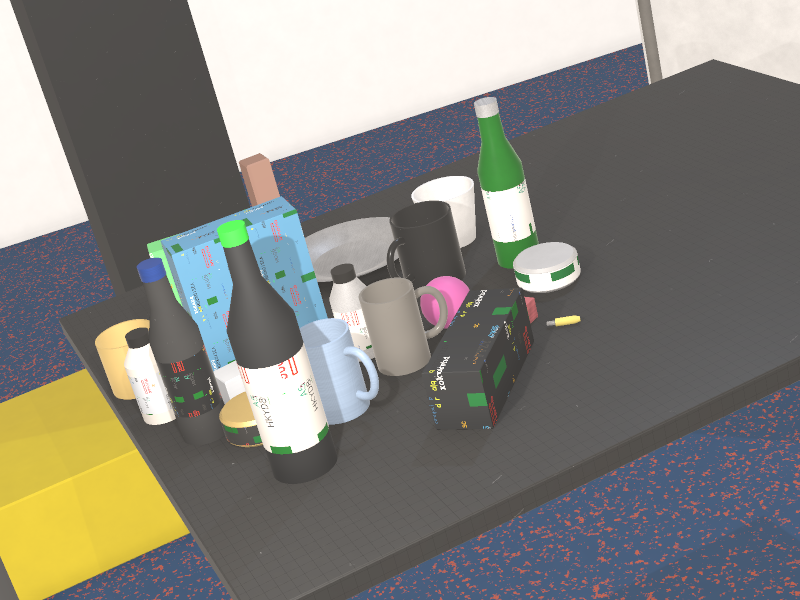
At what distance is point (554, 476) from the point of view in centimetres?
151.1

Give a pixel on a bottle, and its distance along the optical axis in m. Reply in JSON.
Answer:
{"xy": [503, 187], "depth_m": 1.914}

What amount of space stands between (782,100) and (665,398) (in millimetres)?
863

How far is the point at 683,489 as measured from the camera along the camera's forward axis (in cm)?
289.4

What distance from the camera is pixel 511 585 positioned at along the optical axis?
2.75 meters

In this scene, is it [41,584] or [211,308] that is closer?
[211,308]

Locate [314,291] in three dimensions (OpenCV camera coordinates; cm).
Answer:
(-10.8, -1.1, 183.6)

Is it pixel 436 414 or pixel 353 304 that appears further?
pixel 353 304

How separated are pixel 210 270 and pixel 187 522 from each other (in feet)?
1.07

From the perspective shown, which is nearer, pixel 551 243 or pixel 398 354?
pixel 398 354

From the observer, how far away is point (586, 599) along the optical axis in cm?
266.4

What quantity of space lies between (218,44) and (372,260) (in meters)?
3.08

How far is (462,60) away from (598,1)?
55.1 centimetres

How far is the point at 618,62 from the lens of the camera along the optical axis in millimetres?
5288

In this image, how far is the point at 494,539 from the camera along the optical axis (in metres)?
2.89

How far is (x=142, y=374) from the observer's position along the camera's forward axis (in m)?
1.78

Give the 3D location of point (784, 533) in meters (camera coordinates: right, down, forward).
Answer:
(0.715, 0.434, 2.700)

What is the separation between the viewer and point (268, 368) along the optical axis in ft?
5.07
